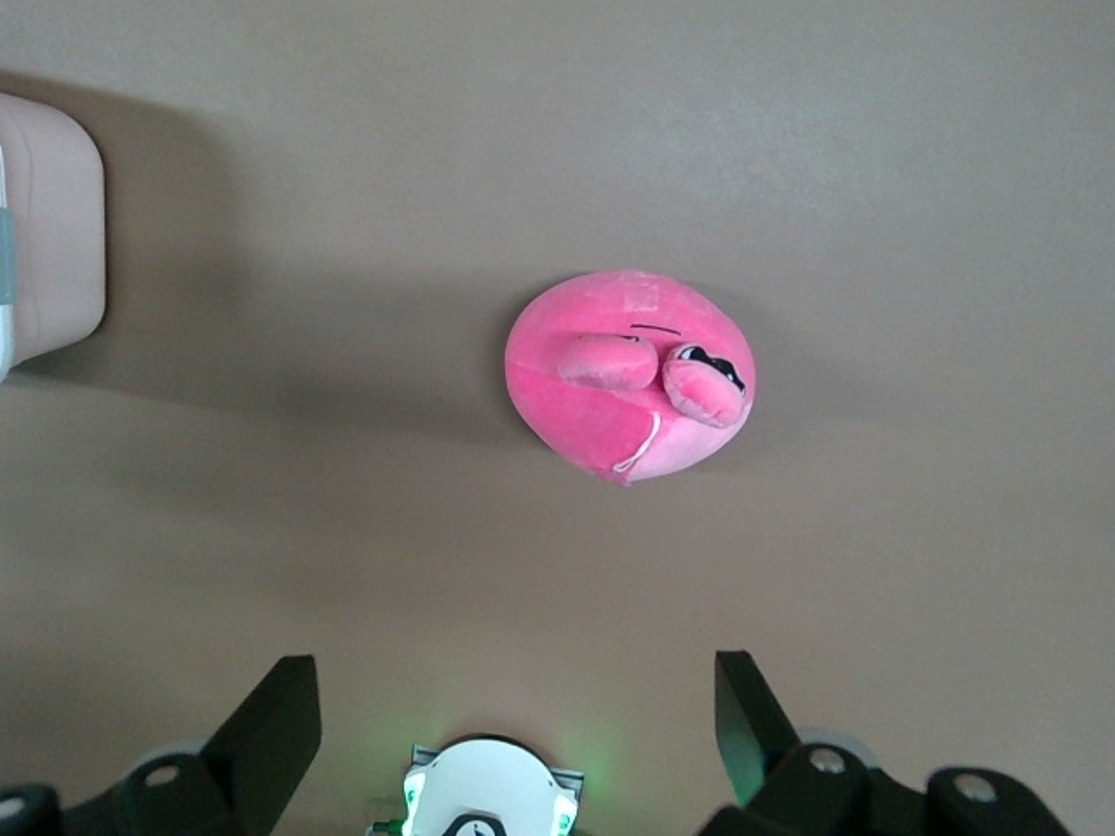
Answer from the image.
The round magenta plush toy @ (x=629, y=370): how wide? Approximately 16.8 cm
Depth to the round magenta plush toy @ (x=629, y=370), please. Approximately 38.9 cm
